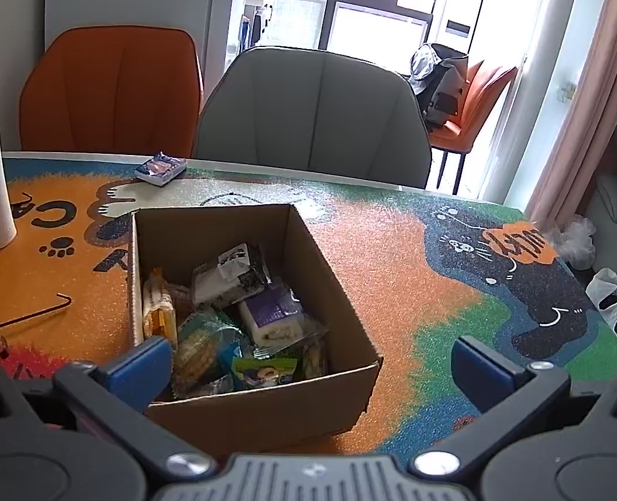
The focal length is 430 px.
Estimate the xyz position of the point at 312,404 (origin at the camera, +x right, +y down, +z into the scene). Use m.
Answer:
(0.003, 0.107, 0.282)

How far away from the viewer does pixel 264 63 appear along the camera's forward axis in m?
0.783

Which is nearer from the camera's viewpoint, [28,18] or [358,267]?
[358,267]

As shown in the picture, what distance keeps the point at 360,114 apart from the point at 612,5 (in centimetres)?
156.7

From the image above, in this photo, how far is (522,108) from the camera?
1785 mm

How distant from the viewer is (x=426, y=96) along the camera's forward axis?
194.1cm

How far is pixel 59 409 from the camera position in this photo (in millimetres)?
80

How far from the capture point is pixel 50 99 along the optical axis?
2.697ft

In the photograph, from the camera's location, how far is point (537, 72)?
65.78 inches

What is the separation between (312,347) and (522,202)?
2.063m

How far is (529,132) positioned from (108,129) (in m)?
1.841

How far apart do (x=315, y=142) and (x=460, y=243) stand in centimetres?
39.6

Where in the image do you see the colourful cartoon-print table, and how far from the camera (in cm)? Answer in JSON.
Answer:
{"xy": [398, 274], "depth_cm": 51.9}

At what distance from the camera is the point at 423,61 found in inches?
76.29

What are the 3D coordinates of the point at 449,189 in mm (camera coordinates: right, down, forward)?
(775, -338, 2255)

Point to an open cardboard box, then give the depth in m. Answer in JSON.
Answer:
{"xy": [261, 406], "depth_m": 0.264}

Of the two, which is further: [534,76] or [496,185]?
[496,185]

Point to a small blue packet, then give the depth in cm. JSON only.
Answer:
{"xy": [161, 169], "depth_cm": 59.6}

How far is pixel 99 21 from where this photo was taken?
880mm
